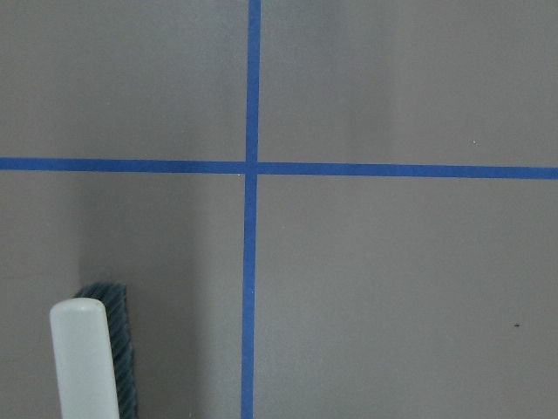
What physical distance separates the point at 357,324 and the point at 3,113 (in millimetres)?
335

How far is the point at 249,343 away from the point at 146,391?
9.5cm

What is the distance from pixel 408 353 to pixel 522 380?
0.104 meters

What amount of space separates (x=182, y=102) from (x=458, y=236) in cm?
25.4

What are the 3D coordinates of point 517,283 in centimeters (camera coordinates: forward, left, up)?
(34.3, -20.2, -6.4)

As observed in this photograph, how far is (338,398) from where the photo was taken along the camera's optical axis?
340 millimetres

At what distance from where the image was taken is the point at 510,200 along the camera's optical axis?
0.340 m

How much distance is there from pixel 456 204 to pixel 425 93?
9.6cm

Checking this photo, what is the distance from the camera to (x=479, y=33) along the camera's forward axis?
0.333m

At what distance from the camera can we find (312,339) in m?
0.338

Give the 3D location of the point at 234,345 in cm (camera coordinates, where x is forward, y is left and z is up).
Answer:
(33.5, 3.8, -11.4)

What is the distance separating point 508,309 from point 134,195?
0.328 m

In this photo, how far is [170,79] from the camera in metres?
0.325

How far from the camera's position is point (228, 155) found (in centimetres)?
32.9

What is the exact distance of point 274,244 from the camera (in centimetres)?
33.4

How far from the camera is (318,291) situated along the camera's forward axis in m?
0.336

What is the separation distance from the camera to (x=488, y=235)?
340 millimetres

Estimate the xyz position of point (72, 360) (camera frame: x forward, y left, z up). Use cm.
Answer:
(27.9, 14.4, -10.5)
